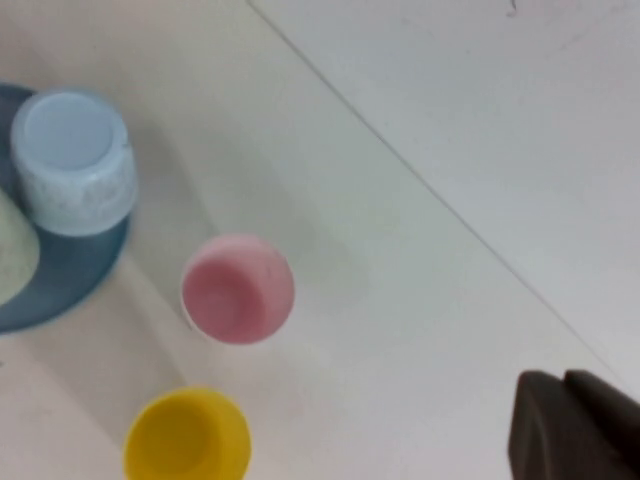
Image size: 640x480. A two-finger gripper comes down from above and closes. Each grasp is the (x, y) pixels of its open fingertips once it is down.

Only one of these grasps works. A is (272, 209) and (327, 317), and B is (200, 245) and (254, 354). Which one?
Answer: B

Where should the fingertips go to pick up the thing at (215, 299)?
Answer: [[186, 252], [267, 345]]

